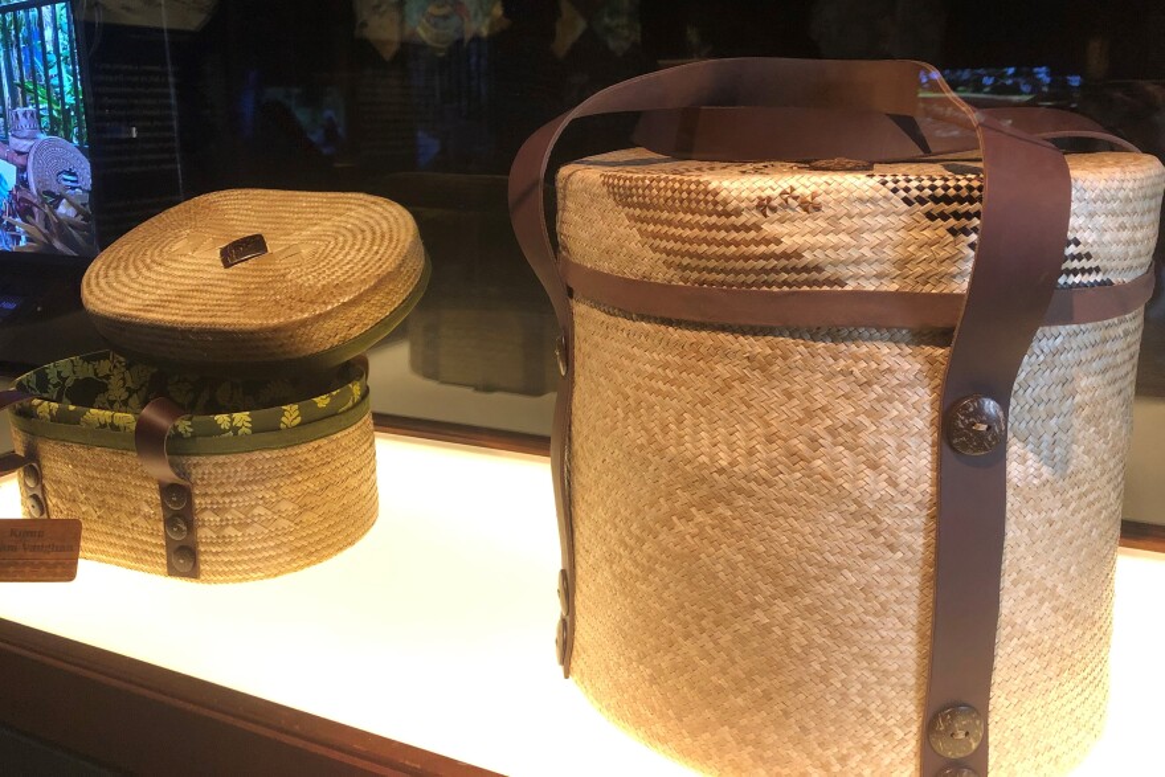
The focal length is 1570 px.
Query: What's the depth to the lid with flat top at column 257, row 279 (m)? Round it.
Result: 1.13 m, roughly.
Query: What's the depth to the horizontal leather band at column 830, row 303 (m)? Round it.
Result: 0.80 m, roughly.
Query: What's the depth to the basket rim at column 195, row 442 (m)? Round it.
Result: 1.08 m, roughly.
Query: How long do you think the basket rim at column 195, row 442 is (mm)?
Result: It's about 250 mm long.
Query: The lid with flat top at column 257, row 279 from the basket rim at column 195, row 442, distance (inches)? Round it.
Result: 5 in or so.
